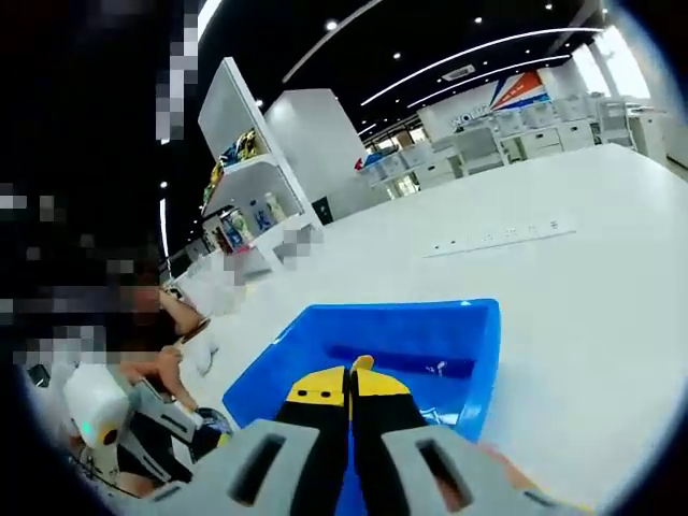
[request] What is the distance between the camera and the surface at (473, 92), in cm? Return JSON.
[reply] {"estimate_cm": 508.1}
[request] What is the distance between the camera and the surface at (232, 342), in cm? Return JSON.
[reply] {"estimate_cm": 48.9}
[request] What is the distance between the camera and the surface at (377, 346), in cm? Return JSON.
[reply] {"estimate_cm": 23.6}
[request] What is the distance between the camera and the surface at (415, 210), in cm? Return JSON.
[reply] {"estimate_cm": 72.6}
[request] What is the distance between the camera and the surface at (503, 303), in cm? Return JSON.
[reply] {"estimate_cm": 21.6}
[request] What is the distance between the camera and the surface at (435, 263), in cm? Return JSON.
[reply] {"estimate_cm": 37.1}
